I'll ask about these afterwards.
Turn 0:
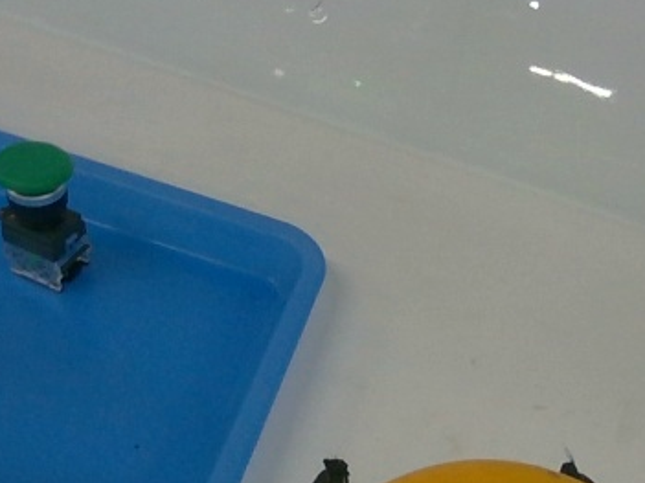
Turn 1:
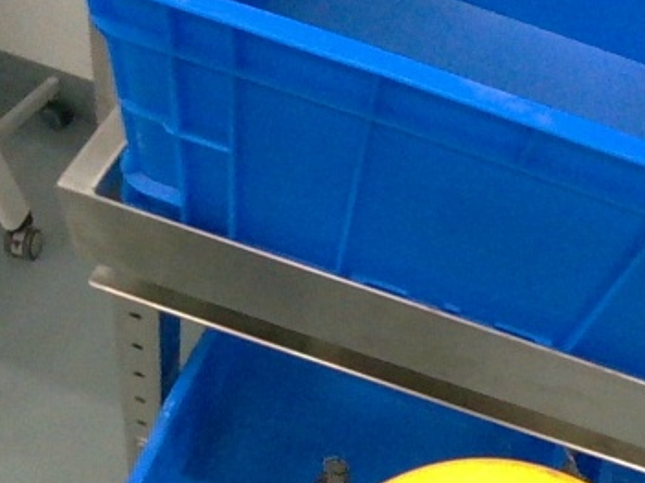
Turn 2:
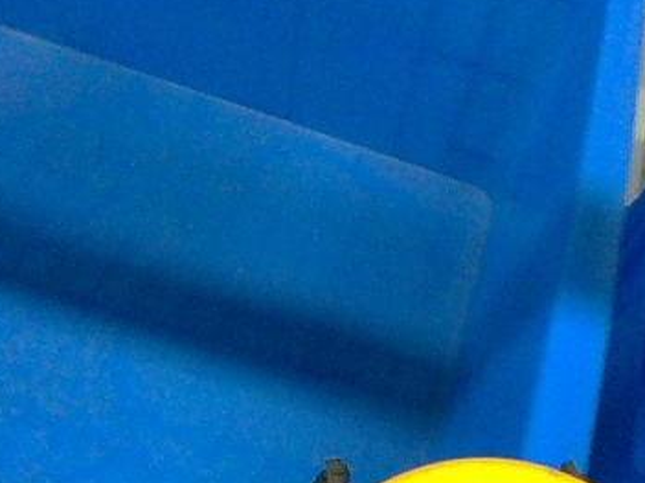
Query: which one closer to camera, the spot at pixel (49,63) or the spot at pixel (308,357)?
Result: The spot at pixel (308,357)
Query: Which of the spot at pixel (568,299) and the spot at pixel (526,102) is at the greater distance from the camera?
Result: The spot at pixel (526,102)
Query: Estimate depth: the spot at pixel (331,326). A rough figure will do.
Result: 367 millimeters
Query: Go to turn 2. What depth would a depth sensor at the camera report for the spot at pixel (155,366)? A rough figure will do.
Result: 347 millimeters
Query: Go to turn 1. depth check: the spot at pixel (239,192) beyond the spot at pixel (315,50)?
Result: Yes
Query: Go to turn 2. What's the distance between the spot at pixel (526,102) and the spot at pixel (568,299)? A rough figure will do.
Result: 192 millimeters
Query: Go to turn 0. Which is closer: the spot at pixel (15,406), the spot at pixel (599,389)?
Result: The spot at pixel (15,406)
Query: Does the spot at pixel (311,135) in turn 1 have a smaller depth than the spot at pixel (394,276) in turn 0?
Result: Yes
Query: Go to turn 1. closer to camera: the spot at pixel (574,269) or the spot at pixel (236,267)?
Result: The spot at pixel (574,269)
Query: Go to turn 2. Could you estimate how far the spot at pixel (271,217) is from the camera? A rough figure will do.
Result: 401 millimeters
